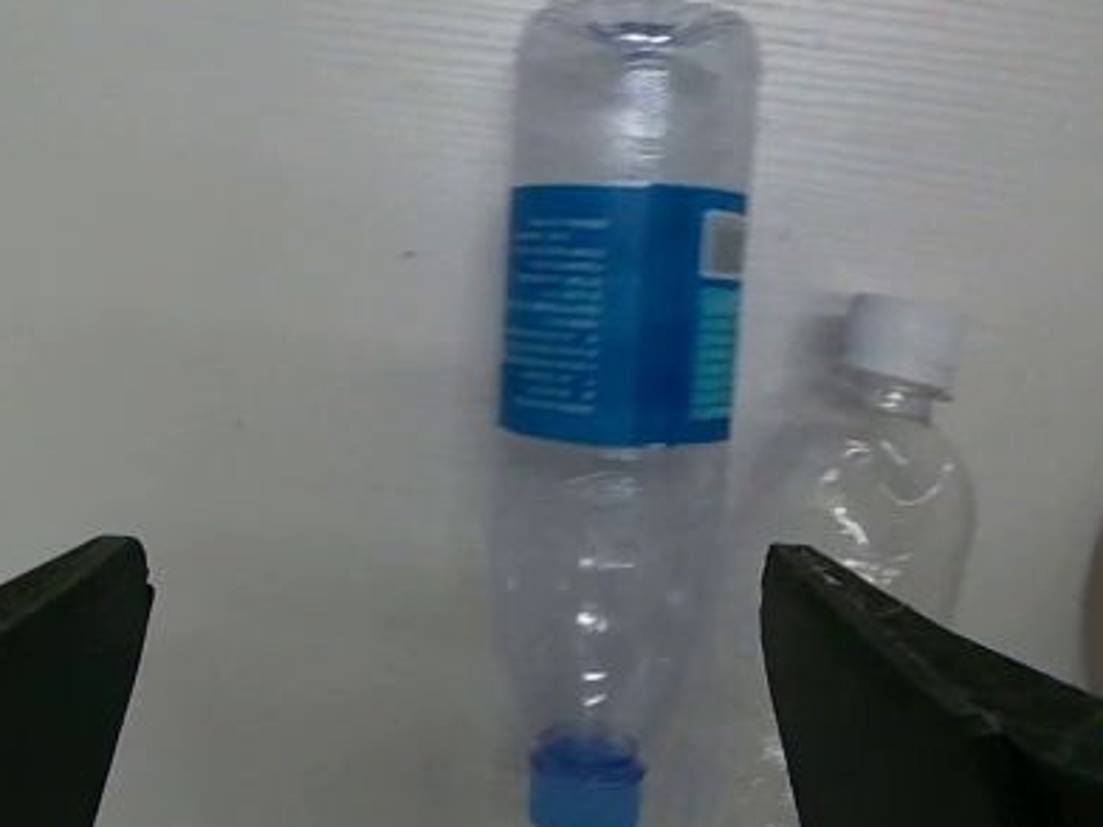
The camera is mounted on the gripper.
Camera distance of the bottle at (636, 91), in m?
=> 0.267 metres
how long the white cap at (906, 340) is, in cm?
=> 2.8 centimetres
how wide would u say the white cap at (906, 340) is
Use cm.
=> 2.0 centimetres
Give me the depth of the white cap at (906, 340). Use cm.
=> 28.4 centimetres
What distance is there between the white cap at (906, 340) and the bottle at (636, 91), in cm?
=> 9.4 centimetres
